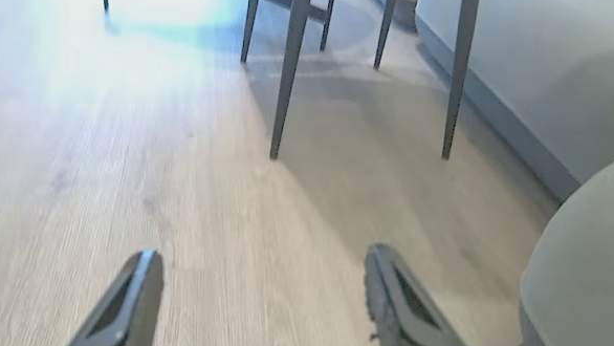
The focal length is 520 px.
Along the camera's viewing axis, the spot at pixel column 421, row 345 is 7.6 cm out.
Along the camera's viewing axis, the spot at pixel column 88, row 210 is 84.8 cm out.
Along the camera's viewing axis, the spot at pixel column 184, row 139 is 106.0 cm out.
